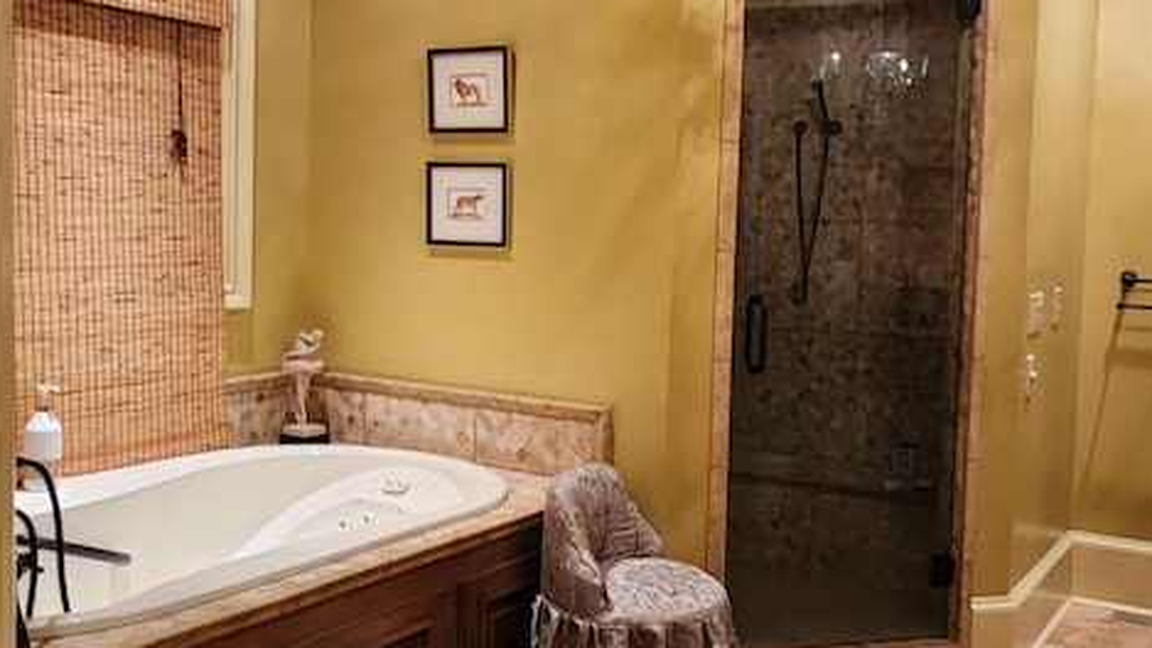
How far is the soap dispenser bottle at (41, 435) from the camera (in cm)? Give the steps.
Opposite edges: (47, 381), (36, 489)
Real size ≈ 28.6 cm
Size in the image = √((47 − 36)² + (489 − 381)²) = 109 px
Focal length ≈ 1190 px
Distance from the camera = focal length × real size / size in the image = 1190 × 28.6 / 109 = 312.2 cm
